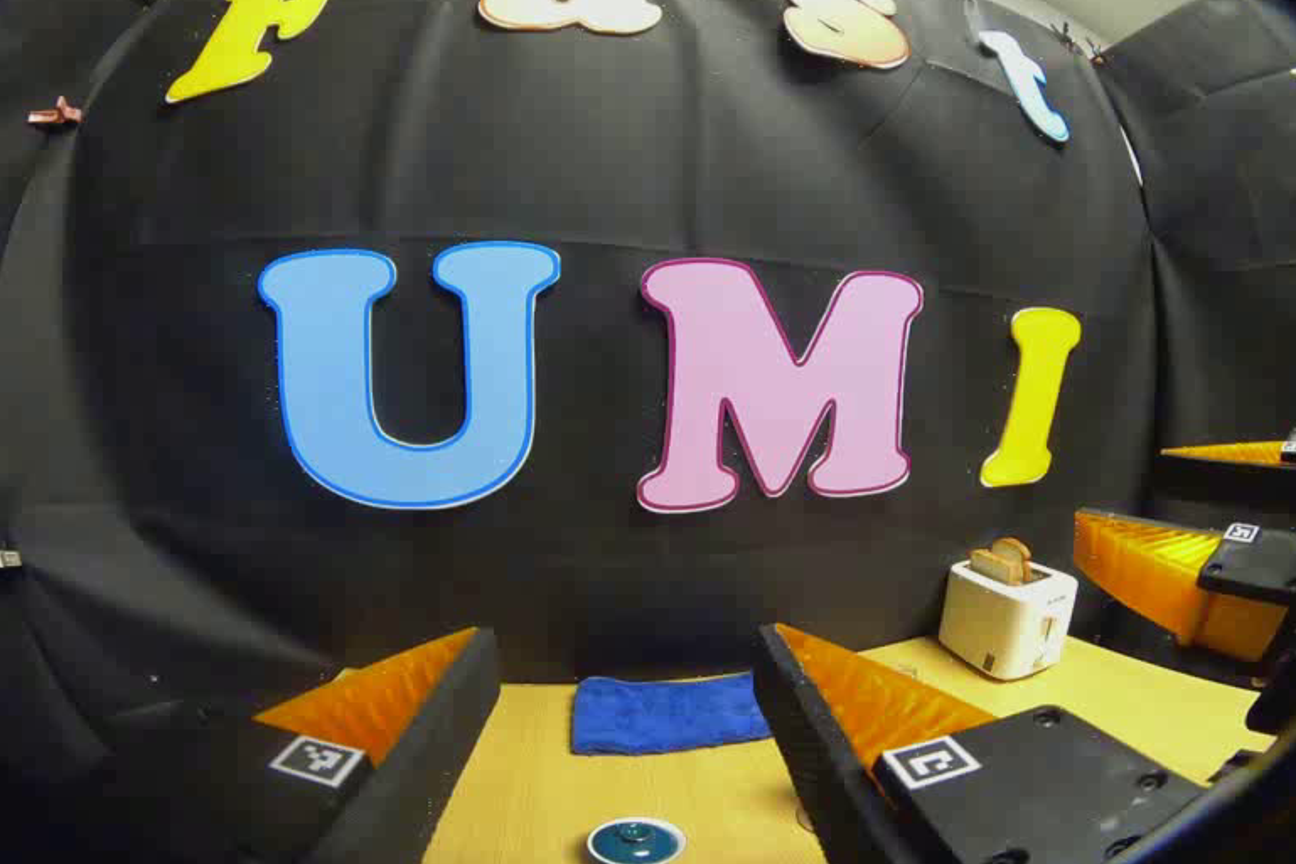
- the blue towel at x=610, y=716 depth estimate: 22.1 inches
